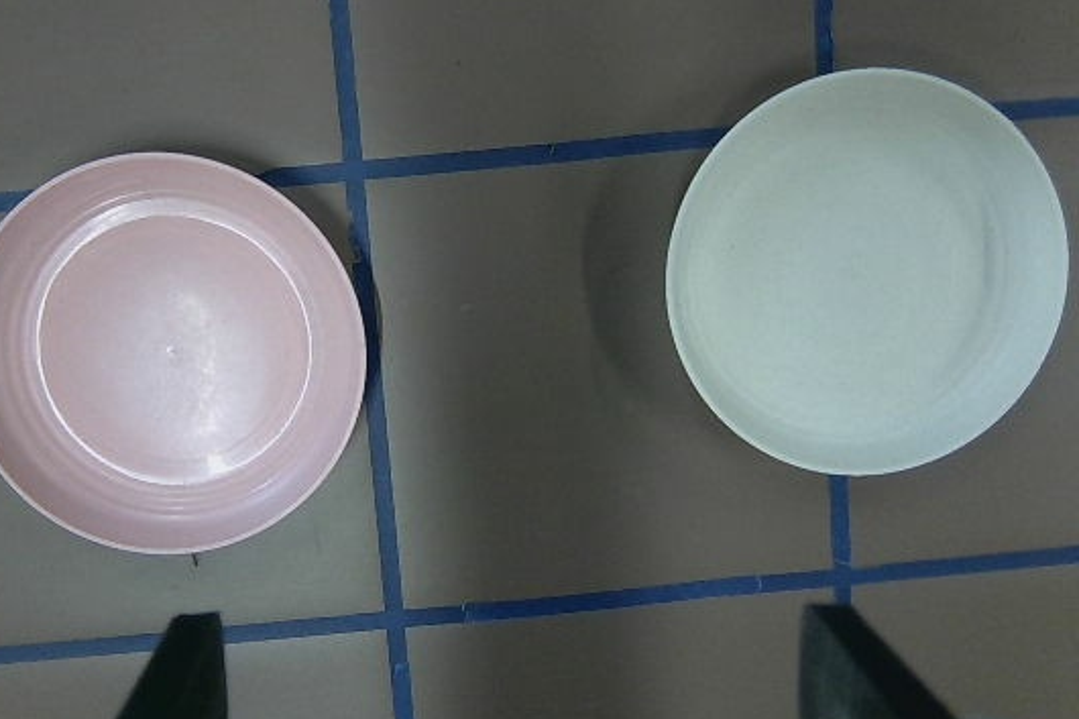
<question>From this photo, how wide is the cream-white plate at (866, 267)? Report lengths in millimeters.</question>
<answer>200 millimeters</answer>
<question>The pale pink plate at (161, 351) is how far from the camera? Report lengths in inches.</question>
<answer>19.3 inches</answer>
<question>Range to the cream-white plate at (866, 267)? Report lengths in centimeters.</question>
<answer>48.5 centimeters</answer>
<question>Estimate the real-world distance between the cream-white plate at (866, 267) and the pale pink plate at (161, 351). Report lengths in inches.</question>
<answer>14.4 inches</answer>
